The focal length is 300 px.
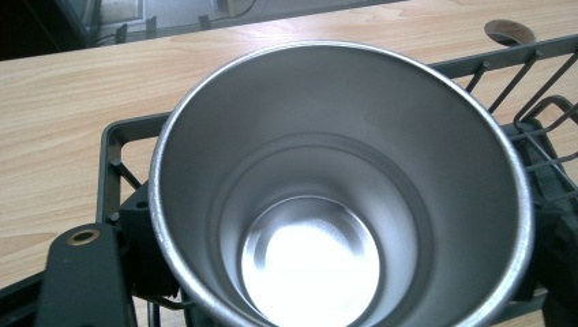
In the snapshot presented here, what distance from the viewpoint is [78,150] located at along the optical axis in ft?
0.731

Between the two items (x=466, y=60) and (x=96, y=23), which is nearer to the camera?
(x=466, y=60)

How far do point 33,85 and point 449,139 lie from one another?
333 millimetres

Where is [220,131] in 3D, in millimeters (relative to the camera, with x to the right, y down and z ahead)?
(-18, -9, 79)

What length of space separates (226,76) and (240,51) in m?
0.233

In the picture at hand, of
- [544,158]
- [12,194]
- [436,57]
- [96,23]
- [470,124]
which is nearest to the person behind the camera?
[470,124]

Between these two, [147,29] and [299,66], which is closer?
[299,66]

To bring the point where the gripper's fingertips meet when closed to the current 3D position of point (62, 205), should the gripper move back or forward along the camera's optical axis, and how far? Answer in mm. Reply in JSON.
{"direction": "forward", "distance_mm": 87}

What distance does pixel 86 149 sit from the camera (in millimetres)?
224

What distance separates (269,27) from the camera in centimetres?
30.7

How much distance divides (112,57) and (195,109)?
27.4 centimetres

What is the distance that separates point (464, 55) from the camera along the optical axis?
11.16 inches

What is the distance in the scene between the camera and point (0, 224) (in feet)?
0.629

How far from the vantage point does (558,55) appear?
0.134 meters

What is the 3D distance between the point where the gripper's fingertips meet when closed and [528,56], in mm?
110

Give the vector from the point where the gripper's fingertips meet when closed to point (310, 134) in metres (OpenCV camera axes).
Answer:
(-0.003, -0.012, -0.015)

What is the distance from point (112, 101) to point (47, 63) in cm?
9.3

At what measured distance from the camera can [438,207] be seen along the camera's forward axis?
82mm

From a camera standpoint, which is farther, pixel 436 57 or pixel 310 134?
pixel 436 57

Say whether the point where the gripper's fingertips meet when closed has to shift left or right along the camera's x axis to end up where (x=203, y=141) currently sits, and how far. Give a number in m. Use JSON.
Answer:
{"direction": "left", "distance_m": 0.031}

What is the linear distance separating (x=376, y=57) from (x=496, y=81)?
25.2cm

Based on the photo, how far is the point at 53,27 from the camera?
992 mm

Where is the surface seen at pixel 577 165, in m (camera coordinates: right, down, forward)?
(0.213, 0.001, 0.217)

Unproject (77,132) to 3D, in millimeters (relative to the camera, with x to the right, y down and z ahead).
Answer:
(-168, -25, 232)

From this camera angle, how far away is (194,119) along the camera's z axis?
69 mm

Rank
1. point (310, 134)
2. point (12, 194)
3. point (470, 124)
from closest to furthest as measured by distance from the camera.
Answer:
point (470, 124), point (310, 134), point (12, 194)
